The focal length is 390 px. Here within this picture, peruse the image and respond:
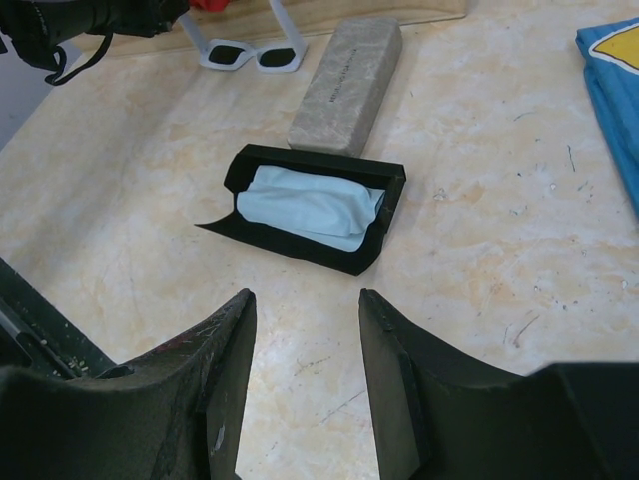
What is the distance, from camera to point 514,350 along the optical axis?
0.260 m

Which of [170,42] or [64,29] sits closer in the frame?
[64,29]

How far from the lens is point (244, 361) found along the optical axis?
0.124 metres

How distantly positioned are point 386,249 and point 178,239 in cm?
21.7

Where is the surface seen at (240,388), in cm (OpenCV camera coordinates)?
(-2.4, 4.3, 11.7)

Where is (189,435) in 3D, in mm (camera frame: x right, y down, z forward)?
(-23, 34, 69)

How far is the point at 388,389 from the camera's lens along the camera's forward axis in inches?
3.68

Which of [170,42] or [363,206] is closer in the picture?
[363,206]

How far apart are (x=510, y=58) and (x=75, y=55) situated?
2.200ft

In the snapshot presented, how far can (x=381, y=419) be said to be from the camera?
103 millimetres

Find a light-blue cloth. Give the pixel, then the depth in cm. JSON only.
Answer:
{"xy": [311, 205], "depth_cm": 34.7}

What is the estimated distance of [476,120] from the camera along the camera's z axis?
0.341m

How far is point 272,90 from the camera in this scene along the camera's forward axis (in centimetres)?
44.7

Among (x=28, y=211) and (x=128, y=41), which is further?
(x=128, y=41)

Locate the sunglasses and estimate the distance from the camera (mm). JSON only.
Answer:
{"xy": [250, 53], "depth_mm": 486}

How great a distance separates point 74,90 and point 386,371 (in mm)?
698

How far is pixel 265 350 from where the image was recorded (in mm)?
320

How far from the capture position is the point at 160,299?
37.9 cm

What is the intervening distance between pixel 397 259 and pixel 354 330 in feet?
0.216
